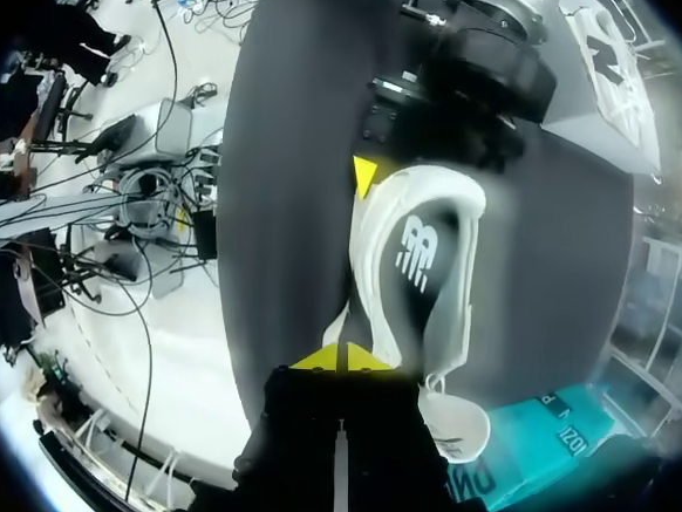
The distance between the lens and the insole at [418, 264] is 7.6 inches.
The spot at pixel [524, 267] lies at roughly 9.4 inches from the camera.
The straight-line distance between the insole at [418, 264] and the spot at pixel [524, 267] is 6.4 inches.
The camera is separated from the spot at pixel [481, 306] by 9.8 inches.
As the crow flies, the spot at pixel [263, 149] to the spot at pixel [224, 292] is 6.2 inches.
